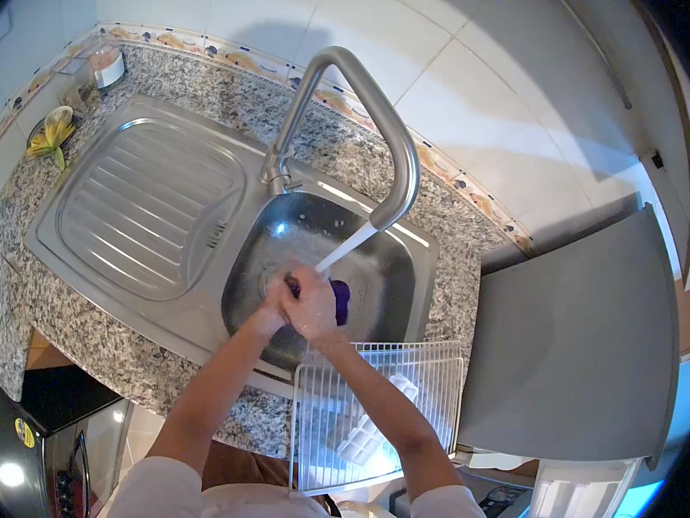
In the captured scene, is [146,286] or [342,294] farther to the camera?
[342,294]

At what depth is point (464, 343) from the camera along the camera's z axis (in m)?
0.594

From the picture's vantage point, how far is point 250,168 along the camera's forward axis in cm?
48.2

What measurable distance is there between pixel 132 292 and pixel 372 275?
0.515m

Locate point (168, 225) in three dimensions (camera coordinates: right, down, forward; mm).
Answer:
(-311, -59, 390)

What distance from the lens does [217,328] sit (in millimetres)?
375

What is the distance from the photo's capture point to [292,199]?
1.682ft

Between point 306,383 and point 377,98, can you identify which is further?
point 306,383

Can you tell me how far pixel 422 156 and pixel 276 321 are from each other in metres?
0.422

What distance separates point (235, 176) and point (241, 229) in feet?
0.374

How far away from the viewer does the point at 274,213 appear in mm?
495

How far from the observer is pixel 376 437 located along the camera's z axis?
1.322 ft

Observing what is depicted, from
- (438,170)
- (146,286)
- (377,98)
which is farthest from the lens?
(438,170)

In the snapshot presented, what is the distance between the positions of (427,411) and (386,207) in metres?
0.470

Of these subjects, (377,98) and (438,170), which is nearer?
(377,98)

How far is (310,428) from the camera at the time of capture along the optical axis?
14.95 inches

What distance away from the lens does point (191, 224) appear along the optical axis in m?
0.415

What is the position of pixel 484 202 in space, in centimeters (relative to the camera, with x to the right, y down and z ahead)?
(33.5, -13.1, 55.7)

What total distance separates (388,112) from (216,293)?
363 millimetres

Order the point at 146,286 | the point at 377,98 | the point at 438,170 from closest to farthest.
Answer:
the point at 377,98 < the point at 146,286 < the point at 438,170

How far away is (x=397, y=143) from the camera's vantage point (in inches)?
8.02

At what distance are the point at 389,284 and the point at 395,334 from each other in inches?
4.72

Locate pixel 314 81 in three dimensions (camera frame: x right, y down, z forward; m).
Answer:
(-0.034, -0.221, 0.273)
